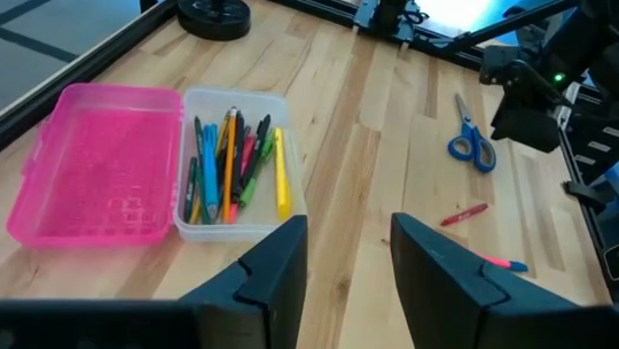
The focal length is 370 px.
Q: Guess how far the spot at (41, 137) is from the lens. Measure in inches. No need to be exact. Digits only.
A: 15
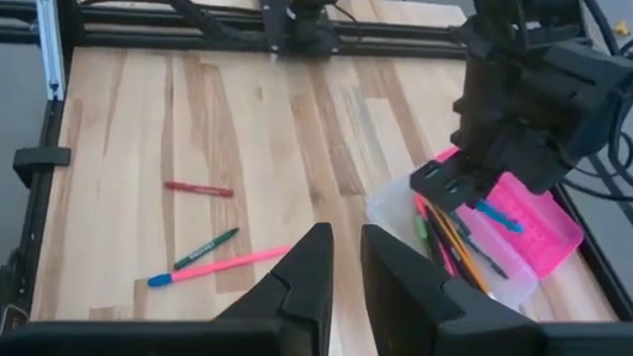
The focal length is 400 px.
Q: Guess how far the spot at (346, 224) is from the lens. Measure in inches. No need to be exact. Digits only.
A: 21
